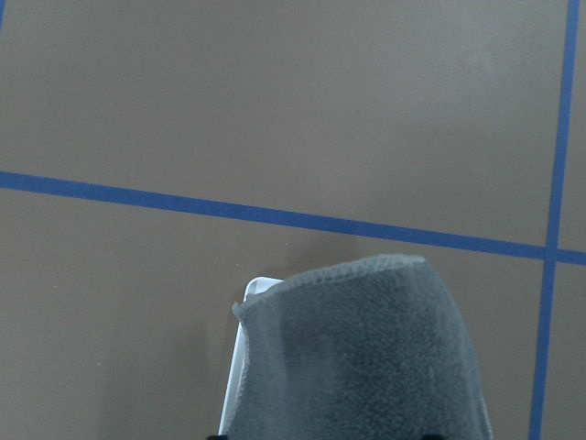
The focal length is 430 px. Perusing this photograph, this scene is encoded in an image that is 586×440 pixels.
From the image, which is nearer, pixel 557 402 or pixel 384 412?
pixel 384 412

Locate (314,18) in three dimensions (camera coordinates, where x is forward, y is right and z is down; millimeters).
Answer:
(298, 15, -142)

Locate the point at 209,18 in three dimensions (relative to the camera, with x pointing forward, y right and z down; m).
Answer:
(0.285, -0.056, -0.137)

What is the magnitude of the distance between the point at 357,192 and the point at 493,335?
147 mm

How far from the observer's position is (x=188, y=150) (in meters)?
0.281

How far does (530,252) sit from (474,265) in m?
0.047

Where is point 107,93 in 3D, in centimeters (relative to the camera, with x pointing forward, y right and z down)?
(27.3, -11.9, -8.3)

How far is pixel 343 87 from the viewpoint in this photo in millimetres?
300

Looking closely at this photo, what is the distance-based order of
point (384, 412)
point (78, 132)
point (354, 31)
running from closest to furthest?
point (384, 412) < point (78, 132) < point (354, 31)

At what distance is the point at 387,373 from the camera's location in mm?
166

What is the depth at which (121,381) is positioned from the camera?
270 mm

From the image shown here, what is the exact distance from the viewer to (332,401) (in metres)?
0.167

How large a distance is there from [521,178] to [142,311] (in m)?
0.288

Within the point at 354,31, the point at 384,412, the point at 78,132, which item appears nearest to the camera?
the point at 384,412

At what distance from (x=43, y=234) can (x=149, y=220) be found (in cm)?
6.4

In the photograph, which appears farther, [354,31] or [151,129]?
[354,31]

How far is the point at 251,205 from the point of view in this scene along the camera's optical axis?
0.287m

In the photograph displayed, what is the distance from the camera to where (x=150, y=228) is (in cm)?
27.6

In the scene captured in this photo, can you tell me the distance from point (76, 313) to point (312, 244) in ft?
0.516

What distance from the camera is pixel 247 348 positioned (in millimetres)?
213

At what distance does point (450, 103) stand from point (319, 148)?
10.5 centimetres

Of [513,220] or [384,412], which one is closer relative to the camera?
[384,412]

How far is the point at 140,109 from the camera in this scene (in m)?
0.276
